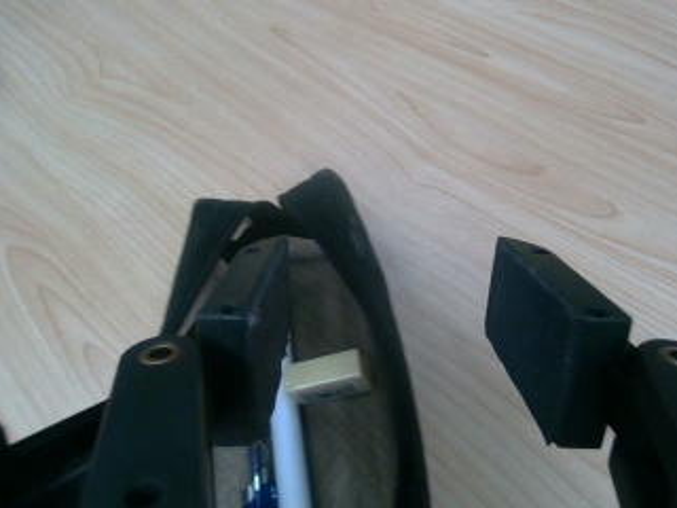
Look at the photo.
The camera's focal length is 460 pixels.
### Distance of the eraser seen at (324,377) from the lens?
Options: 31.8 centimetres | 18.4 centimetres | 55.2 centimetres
18.4 centimetres

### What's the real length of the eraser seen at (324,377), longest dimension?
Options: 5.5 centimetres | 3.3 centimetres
3.3 centimetres

